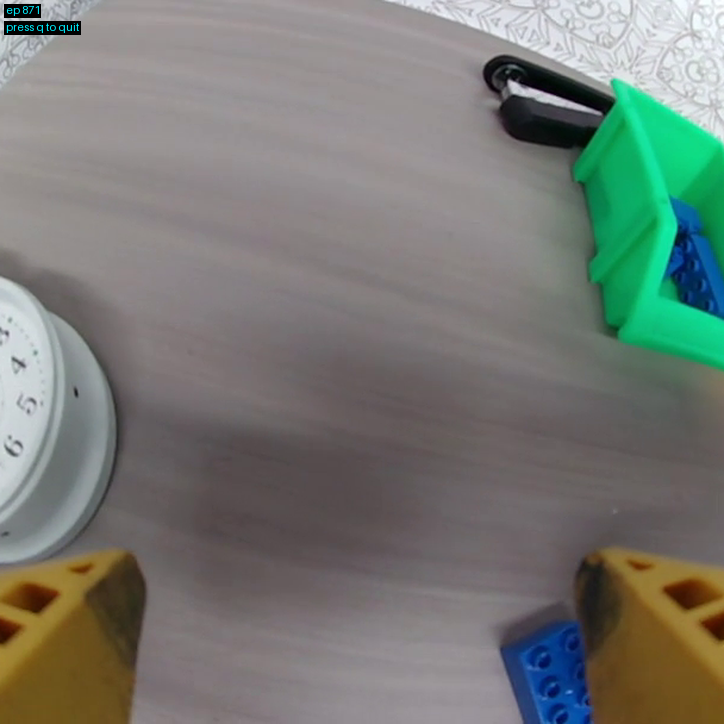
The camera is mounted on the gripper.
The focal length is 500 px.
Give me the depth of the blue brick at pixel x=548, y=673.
15.9 cm
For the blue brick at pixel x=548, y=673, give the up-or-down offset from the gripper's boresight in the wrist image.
Down: 11.0 cm
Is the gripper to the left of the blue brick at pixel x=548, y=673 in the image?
Yes
